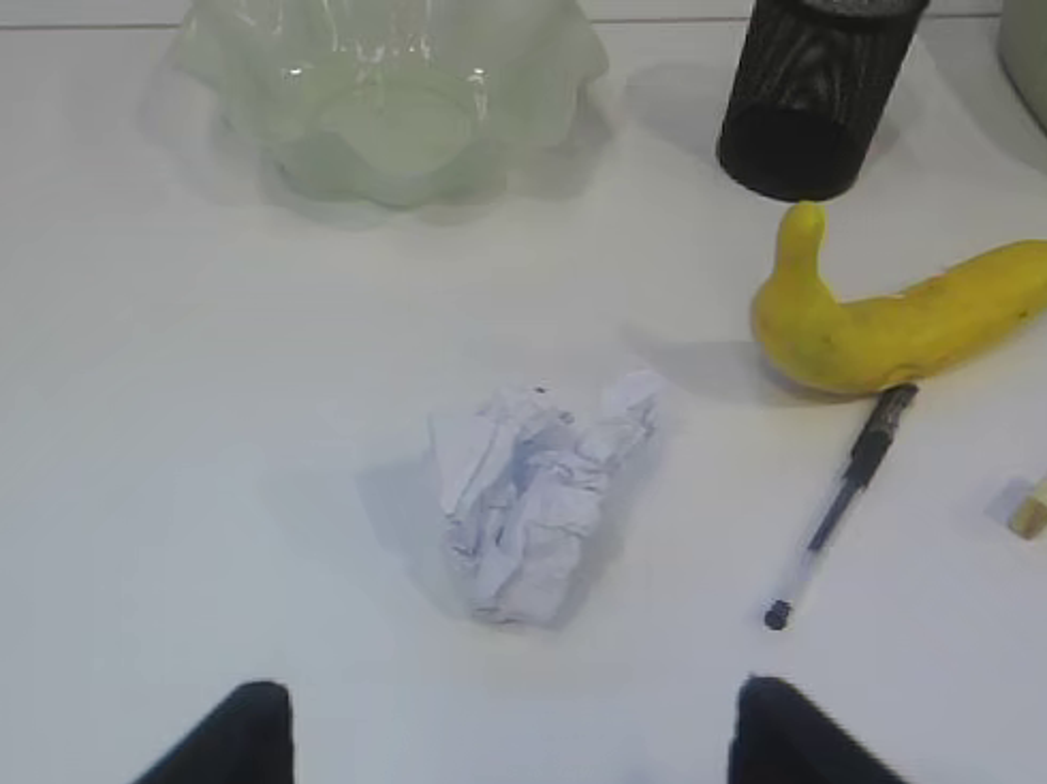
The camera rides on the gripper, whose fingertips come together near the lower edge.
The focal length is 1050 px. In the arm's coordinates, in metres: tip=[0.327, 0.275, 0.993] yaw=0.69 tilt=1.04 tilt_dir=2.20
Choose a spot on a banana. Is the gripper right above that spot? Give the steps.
Banana: at (909, 321)
Spot straight below the gripper: below the image
Gap right in the image ≈ 0.200 m
Gap up in the image ≈ 0.294 m
Image right, in the arm's axes = (cos(yaw), sin(yaw)) = (cos(0.69), sin(0.69)) = (0.771, 0.637)
Image up, in the arm's axes = (-sin(yaw), cos(yaw)) = (-0.637, 0.771)
Move = gap right × image right + gap up × image up = 0.200 × (0.771, 0.637) + 0.294 × (-0.637, 0.771) = (-0.033, 0.354) m
Target = tip + move = (0.327, 0.275) + (-0.033, 0.354) = (0.294, 0.629) m
Distance to move = √((-0.033)² + 0.354²) = 0.356 m
Lined up (within 0.02 m)? 0.356 ≥ 0.02, so no
